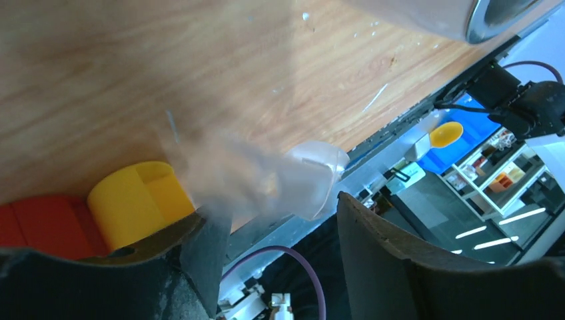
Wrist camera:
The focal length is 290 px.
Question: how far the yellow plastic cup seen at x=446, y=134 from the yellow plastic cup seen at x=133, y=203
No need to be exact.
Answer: 910 mm

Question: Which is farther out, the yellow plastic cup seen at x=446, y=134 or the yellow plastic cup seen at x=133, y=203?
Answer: the yellow plastic cup seen at x=446, y=134

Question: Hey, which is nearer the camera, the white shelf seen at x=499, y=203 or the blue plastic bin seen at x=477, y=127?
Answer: the blue plastic bin

